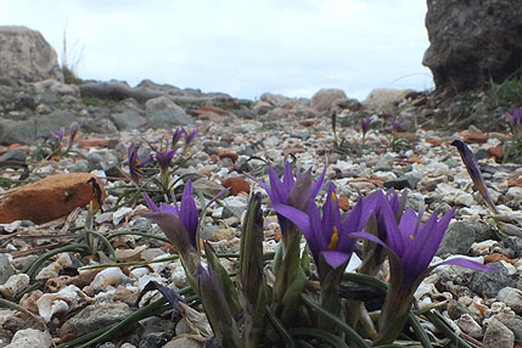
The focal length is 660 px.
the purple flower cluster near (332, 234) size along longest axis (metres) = 0.081
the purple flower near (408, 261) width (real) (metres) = 0.031
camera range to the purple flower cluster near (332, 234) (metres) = 0.153
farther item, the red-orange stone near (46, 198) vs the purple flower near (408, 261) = red-orange stone
